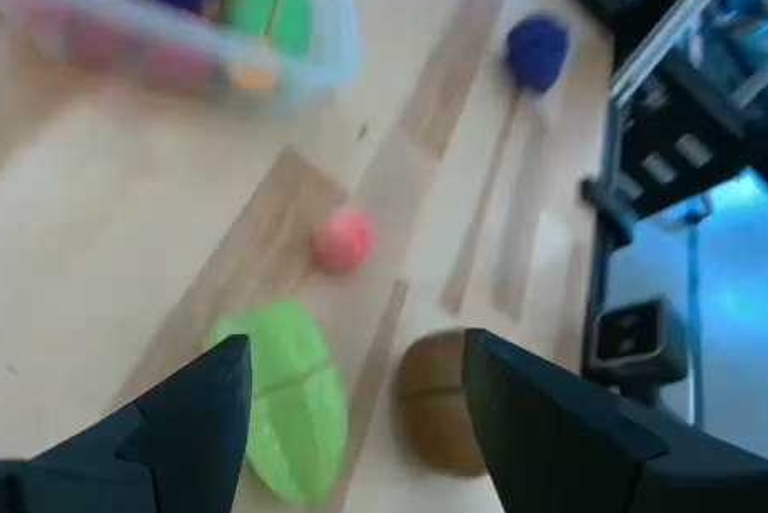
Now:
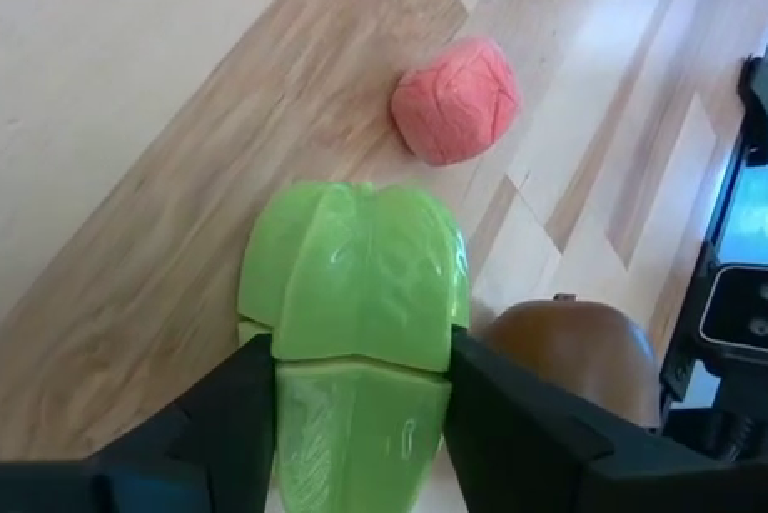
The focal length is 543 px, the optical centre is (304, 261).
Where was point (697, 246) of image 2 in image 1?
[582, 306]
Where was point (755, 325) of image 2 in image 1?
[622, 346]
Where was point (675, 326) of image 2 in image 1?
[580, 363]
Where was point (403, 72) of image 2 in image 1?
[314, 230]
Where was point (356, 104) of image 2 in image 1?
[292, 249]
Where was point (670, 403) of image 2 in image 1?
hidden
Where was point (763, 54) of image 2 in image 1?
[597, 178]
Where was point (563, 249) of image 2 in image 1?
[456, 315]
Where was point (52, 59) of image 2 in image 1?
[145, 250]
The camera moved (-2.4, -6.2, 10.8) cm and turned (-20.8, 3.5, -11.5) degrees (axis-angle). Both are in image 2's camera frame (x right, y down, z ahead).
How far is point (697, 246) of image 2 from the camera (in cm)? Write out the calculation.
Match in image 1: (582, 306)
Lens distortion: small
Without the rotation = (582, 306) rotated by (20.8, -3.5, 11.5) degrees = (551, 160)
Disparity in x = 551 - 697 = -146 px
Pixels from centre = 551 - 304 = 247 px
Depth = (focal length * move right - pixels from centre * move ahead) / disparity = (543 * (-2.4) - 247 * 10.8) / (-146) = (-1303.2 - 2667.6) / (-146) = -3970.8 / (-146) = 27.2 cm
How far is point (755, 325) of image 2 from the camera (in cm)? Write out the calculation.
Match in image 1: (622, 346)
Lens distortion: small
Without the rotation = (622, 346) rotated by (20.8, -3.5, 11.5) degrees = (573, 205)
Disparity in x = 573 - 755 = -182 px
Pixels from centre = 573 - 304 = 269 px
Depth = (focal length * move right - pixels from centre * move ahead) / disparity = (543 * (-2.4) - 269 * 10.8) / (-182) = (-1303.2 - 2905.2) / (-182) = -4208.4 / (-182) = 23.1 cm
